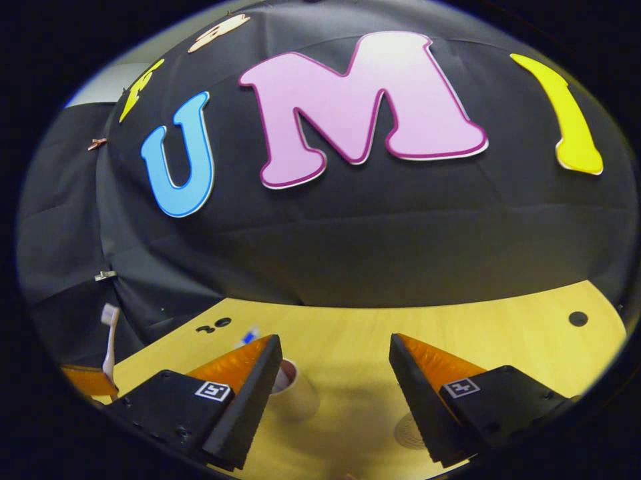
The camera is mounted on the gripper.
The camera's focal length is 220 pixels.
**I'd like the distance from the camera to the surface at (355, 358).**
It's 31.9 centimetres away.

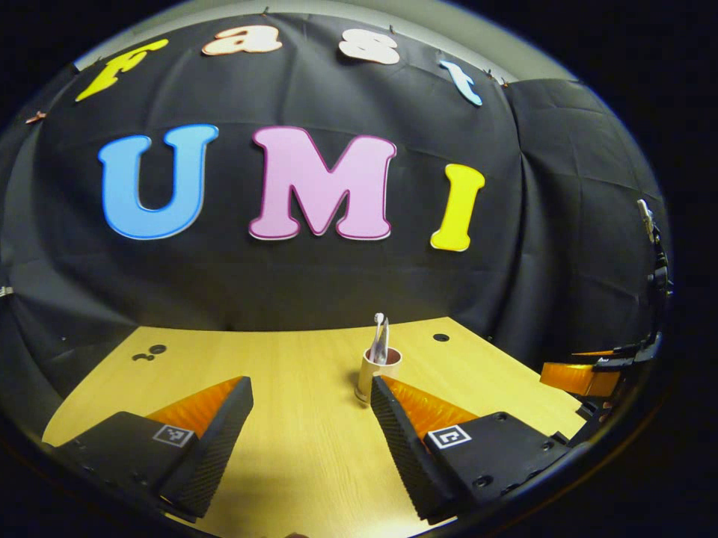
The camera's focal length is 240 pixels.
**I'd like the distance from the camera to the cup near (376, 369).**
It's 38.3 centimetres away.

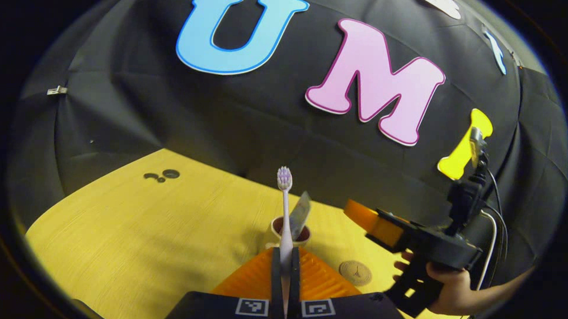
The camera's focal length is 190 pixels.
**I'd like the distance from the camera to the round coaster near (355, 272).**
It's 33.2 centimetres away.

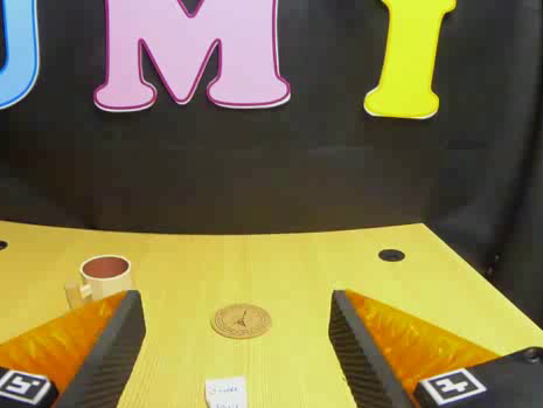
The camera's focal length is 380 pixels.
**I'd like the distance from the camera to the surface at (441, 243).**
It's 75.4 centimetres away.

